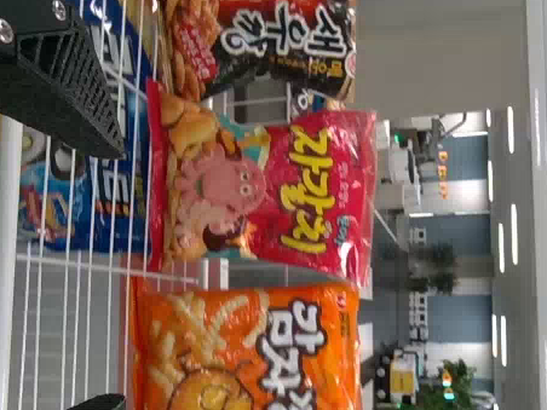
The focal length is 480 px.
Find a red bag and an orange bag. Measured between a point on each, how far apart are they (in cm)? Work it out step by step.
Red bag: pixel (274, 192), depth ≈ 43.0 cm
Orange bag: pixel (243, 367), depth ≈ 41.5 cm
Offset across the image ≈ 15.6 cm
Depth offset = 43.0 - 41.5 = 1.5 cm
Total distance = √(offset across the image² + depth offset²) = √(15.6² + 1.5²) = 15.7 cm
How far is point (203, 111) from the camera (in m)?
0.42
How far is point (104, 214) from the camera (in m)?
0.46
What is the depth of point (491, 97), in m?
2.01
